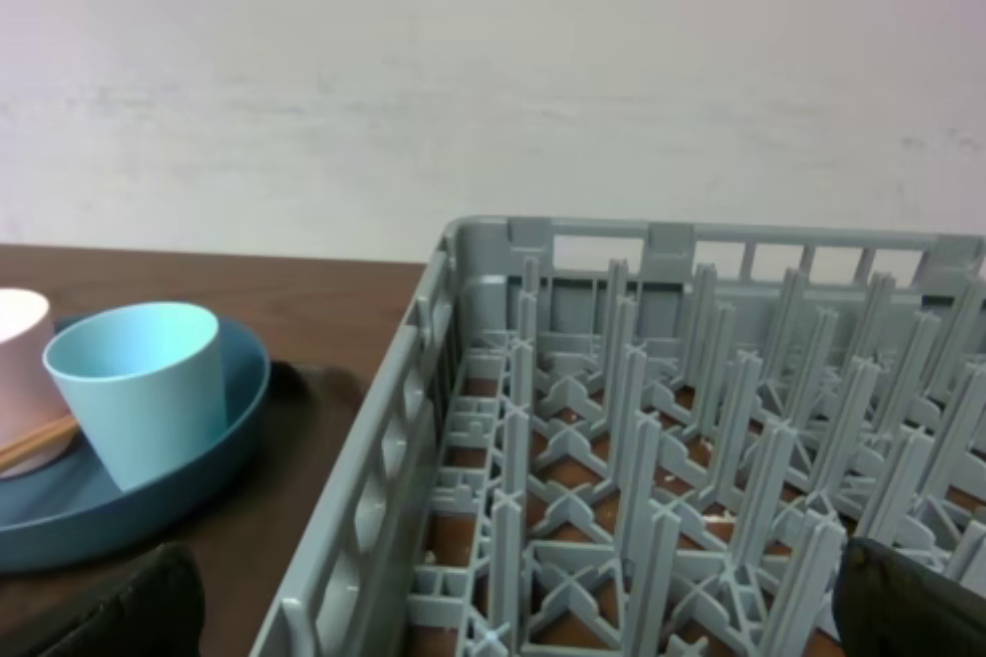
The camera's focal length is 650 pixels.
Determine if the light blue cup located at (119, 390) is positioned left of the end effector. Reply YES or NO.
YES
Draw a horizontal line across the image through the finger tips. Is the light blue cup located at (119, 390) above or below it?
above
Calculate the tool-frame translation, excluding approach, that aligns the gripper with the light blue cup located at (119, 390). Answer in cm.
16.8 cm left and 5.8 cm down
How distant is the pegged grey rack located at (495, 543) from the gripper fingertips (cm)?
15.5 cm
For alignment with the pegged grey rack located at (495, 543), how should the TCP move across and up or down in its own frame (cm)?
0.4 cm left and 9.4 cm down
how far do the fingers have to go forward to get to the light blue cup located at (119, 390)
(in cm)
17.6 cm
